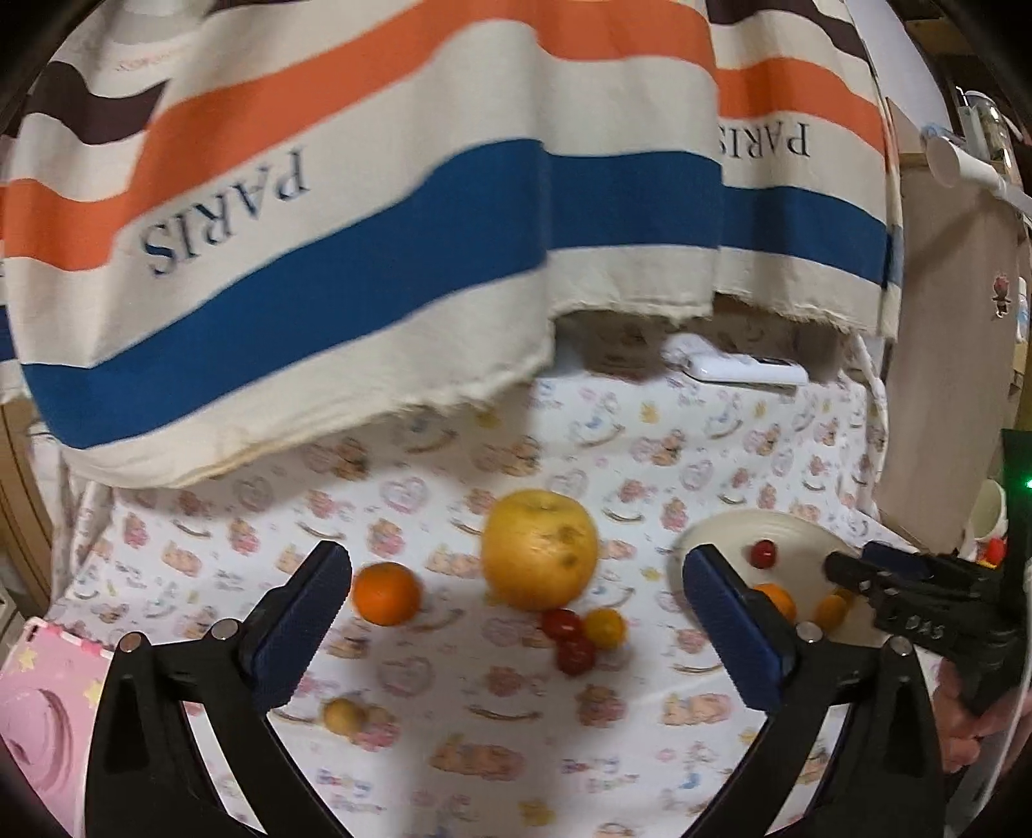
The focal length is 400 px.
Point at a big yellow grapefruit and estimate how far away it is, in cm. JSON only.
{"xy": [539, 542], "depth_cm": 24.2}
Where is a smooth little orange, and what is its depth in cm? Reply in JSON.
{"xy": [385, 589], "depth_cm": 23.8}
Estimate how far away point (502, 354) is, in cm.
17.3
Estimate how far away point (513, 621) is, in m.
0.258
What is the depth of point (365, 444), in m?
0.280
